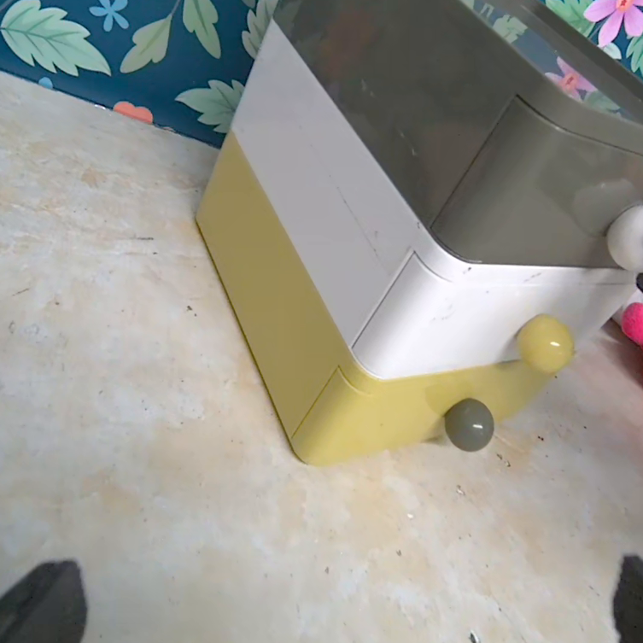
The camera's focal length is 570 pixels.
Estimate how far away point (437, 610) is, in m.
0.287
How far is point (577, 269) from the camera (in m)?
0.287
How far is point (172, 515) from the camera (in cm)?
25.6
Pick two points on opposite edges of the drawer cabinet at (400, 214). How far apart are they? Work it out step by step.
Real size ≈ 23.5 cm
Edge pixels: (245, 93), (576, 352)
Size in pixels = √((576 − 245)² + (352 − 93)²) = 420 px
